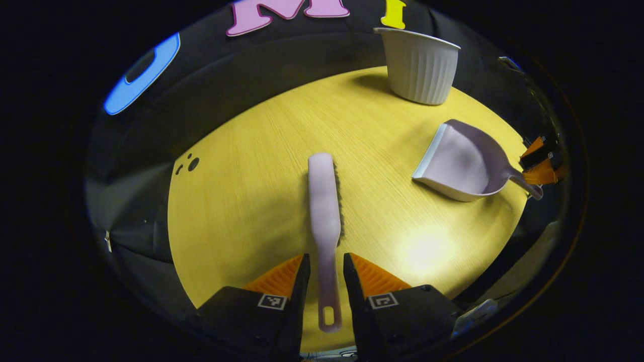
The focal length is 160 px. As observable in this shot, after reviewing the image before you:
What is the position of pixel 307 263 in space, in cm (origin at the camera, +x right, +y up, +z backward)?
(-1.3, -8.1, -12.7)

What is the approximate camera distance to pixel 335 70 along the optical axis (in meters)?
0.405

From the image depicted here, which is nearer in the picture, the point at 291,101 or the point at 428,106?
the point at 428,106

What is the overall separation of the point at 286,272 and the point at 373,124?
13.26 inches

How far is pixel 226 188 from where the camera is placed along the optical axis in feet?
0.980

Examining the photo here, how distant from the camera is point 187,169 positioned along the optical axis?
36.7 centimetres

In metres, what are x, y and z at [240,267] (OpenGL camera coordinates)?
(-0.139, -0.162, -0.214)

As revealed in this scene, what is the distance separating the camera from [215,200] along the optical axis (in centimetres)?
28.9

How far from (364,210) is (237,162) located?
29.3 centimetres

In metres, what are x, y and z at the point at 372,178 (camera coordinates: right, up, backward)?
(0.083, 0.010, -0.256)

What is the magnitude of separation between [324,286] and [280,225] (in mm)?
138

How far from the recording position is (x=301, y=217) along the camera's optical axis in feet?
0.800

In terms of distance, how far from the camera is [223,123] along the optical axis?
404mm

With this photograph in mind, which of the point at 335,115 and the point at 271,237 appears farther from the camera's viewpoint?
the point at 335,115

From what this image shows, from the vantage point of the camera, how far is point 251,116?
1.372 feet

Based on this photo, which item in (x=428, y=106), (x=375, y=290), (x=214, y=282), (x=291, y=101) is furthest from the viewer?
(x=291, y=101)

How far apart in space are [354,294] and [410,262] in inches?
6.03

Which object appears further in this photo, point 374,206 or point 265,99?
point 265,99

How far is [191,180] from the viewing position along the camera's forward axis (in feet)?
1.109

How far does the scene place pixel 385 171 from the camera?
0.257 m

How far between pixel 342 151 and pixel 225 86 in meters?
0.370

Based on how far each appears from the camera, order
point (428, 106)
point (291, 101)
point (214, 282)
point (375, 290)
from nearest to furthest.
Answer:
1. point (375, 290)
2. point (214, 282)
3. point (428, 106)
4. point (291, 101)

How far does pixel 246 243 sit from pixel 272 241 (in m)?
0.052
